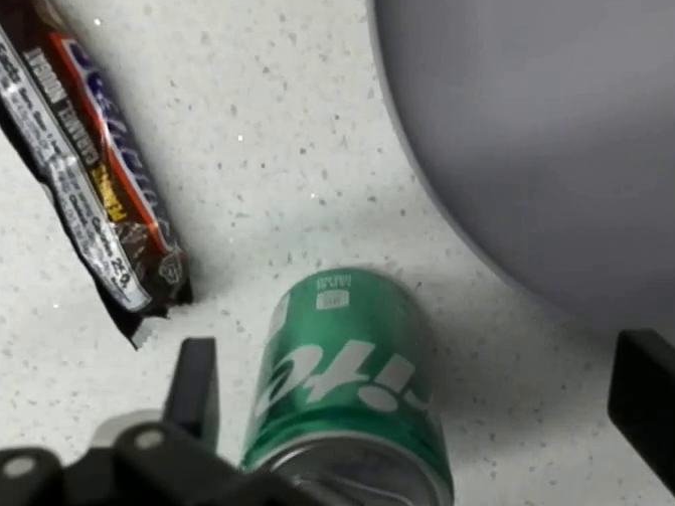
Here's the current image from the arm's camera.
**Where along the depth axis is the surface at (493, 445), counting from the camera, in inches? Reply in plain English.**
Along the camera's viewing axis, the surface at (493, 445) is 11.7 in out.

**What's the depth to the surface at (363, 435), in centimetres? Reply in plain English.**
From the lens, the surface at (363, 435) is about 17.3 cm away.

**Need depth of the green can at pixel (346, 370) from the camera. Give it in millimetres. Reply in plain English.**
Looking through the camera, the green can at pixel (346, 370) is about 195 mm away.

